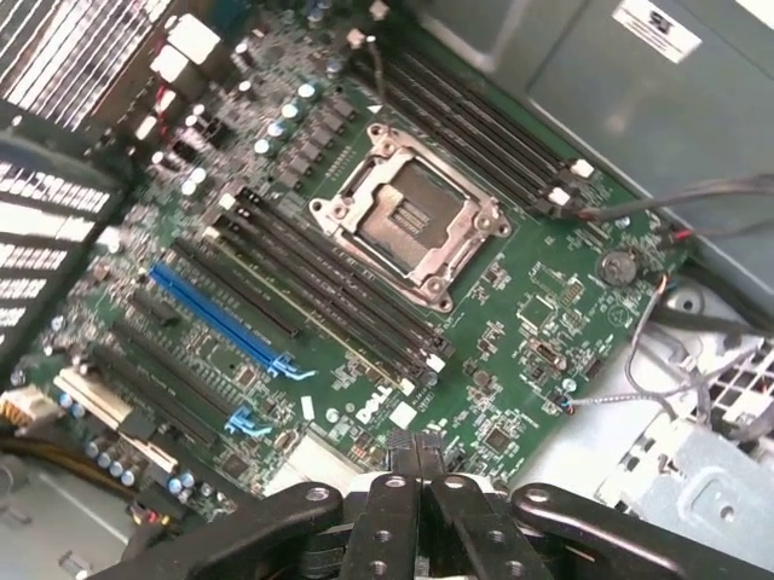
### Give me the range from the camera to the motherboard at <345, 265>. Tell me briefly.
The motherboard at <345, 265> sits 276 mm from the camera.

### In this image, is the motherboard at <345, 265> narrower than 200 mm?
No.

